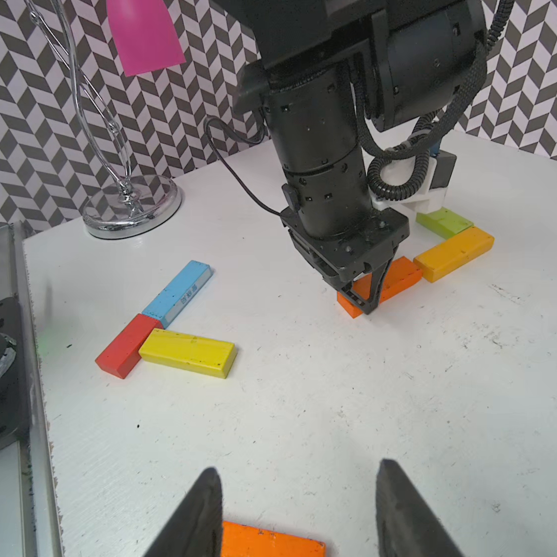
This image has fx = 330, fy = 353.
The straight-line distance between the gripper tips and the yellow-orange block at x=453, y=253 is 33 cm.
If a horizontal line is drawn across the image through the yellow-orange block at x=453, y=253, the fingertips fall below it.
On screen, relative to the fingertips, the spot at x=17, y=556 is lower.
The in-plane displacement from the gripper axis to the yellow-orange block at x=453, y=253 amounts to 18 cm right and 4 cm down.
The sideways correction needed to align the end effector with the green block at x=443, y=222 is 19 cm right.
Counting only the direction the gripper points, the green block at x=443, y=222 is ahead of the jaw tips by 33 cm.
